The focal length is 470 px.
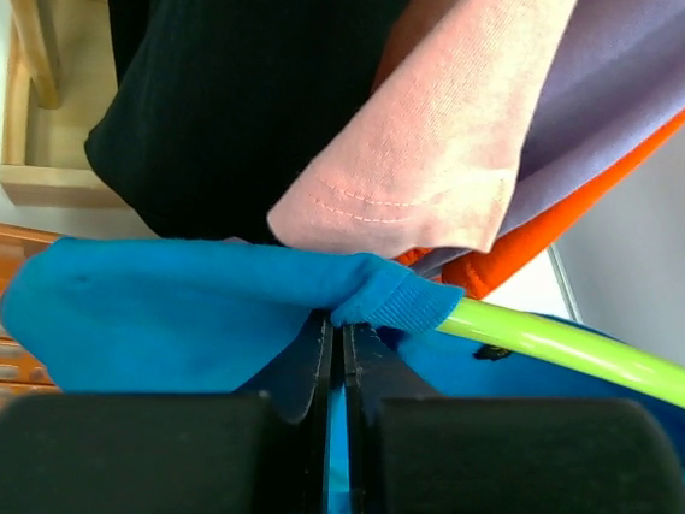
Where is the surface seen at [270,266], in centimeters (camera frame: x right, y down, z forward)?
(-1.9, 0.3, 12.6)

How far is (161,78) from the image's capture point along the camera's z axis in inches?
6.42

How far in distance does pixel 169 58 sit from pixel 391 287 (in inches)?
4.25

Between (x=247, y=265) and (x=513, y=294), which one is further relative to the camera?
(x=513, y=294)

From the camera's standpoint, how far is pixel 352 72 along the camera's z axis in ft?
0.386

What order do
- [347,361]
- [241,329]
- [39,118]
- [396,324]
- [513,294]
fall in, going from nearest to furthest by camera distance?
1. [347,361]
2. [396,324]
3. [241,329]
4. [39,118]
5. [513,294]

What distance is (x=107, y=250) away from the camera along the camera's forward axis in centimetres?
13.8

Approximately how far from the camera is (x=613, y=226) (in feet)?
2.058

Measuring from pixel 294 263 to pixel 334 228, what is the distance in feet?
0.050

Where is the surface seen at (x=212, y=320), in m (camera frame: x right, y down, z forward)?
(-0.040, 0.020, 0.146)

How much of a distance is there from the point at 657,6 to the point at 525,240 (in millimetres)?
88

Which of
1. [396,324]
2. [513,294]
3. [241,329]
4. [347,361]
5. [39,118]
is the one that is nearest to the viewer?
[347,361]

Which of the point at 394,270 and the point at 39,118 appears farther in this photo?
the point at 39,118

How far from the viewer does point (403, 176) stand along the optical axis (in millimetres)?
120

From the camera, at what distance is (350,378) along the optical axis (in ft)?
0.288

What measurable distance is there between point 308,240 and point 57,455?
0.105m

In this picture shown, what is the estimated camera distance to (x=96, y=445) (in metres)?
0.032

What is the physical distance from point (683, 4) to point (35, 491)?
168 mm

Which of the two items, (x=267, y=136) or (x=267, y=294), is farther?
(x=267, y=136)

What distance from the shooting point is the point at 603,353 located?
123 mm

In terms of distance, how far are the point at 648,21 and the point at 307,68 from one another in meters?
0.098

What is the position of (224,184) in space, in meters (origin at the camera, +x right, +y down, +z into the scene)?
(-0.047, -0.029, 0.188)

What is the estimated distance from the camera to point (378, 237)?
13.6 centimetres
